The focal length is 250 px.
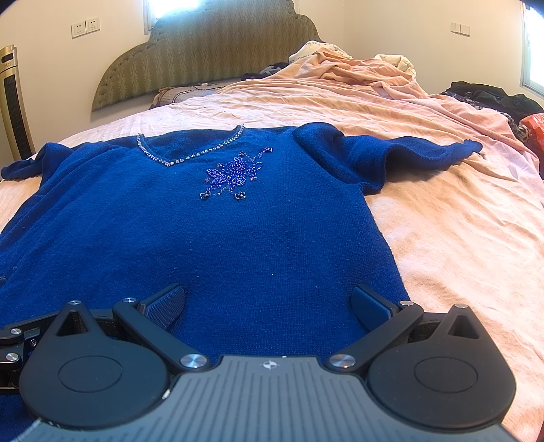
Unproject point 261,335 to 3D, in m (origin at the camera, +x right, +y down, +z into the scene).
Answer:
(-0.004, 0.054, 0.119)

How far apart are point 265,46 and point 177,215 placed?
185.2cm

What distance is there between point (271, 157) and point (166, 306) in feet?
0.75

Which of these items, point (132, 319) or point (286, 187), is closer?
point (132, 319)

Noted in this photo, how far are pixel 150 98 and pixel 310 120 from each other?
1.28 meters

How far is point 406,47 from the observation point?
4.958 feet

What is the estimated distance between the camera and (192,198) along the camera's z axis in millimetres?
225

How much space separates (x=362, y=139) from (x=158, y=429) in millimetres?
302

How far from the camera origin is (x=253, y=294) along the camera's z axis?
0.457ft

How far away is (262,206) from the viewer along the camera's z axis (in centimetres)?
20.6

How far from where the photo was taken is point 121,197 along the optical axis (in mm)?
227

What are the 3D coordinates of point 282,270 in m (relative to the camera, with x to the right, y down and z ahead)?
(0.008, 0.026, 0.153)

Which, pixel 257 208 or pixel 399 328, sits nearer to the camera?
pixel 399 328

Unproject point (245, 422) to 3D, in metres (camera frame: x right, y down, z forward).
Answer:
(-0.005, 0.037, 0.038)

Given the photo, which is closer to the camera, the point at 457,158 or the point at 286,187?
the point at 286,187

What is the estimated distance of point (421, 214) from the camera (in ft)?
0.66

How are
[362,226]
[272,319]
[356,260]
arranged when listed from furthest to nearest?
[362,226] > [356,260] > [272,319]

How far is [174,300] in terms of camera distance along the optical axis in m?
0.12

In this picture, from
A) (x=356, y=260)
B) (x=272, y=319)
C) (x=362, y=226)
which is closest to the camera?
(x=272, y=319)

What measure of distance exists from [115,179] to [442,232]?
0.35 m

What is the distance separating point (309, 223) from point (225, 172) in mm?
124

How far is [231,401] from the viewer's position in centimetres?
4.3

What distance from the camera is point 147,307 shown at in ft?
0.30
